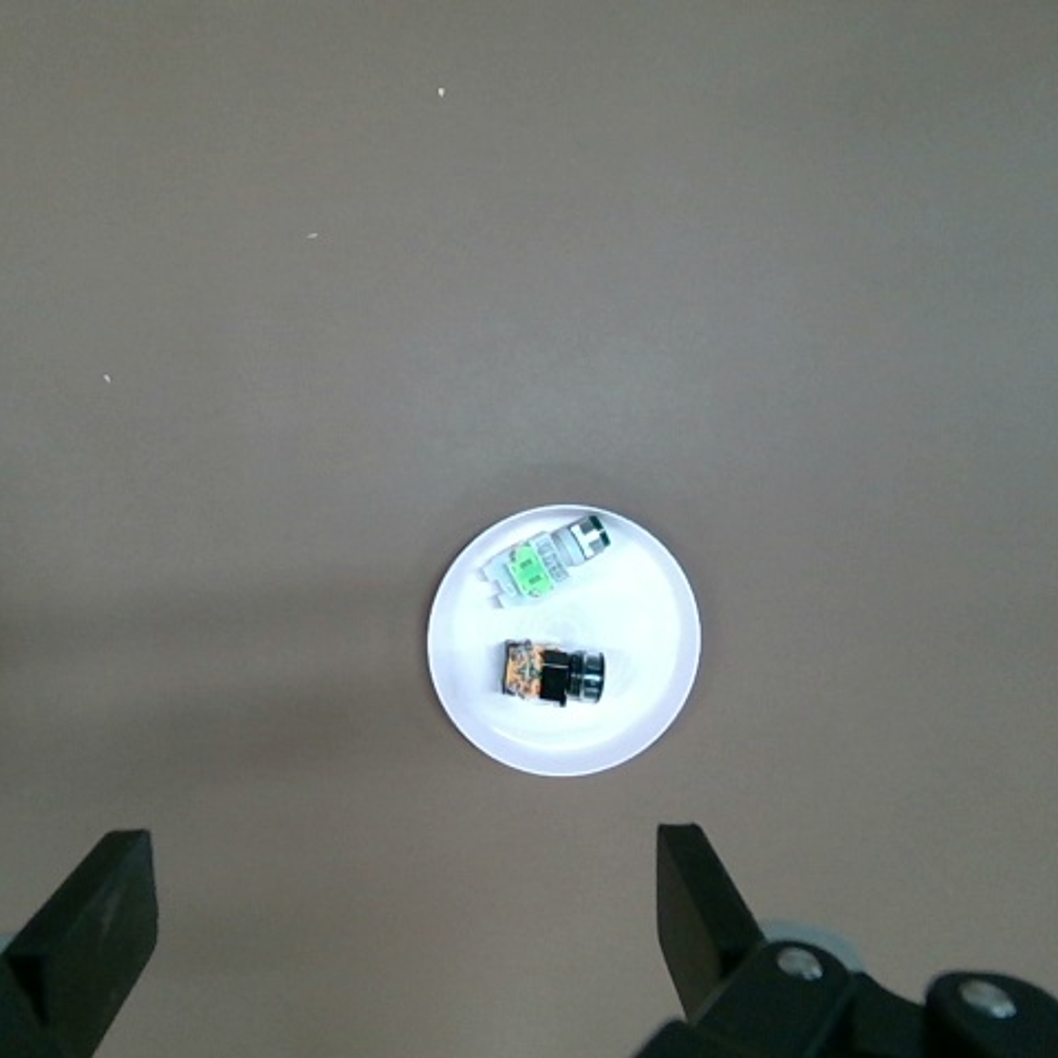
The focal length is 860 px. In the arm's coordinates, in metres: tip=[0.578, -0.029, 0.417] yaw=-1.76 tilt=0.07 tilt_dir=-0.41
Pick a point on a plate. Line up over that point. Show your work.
Plate: at (624, 605)
Where the gripper would land: (430, 592)
Offset right in the image ≈ 0.133 m
Offset up in the image ≈ -0.010 m
Image right, in the arm's axes = (cos(yaw), sin(yaw)) = (cos(-1.76), sin(-1.76)) = (-0.188, -0.982)
Image up, in the arm's axes = (-sin(yaw), cos(yaw)) = (0.982, -0.188)
Move = offset right × image right + offset up × image up = 0.133 × (-0.188, -0.982) + (-0.010) × (0.982, -0.188) = (-0.035, -0.129) m
New position = tip + move = (0.578, -0.029) + (-0.035, -0.129) = (0.543, -0.158) m
Distance to move = √((-0.035)² + (-0.129)²) = 0.134 m
Already lined up (within 0.02 m)? 0.134 ≥ 0.02, so no
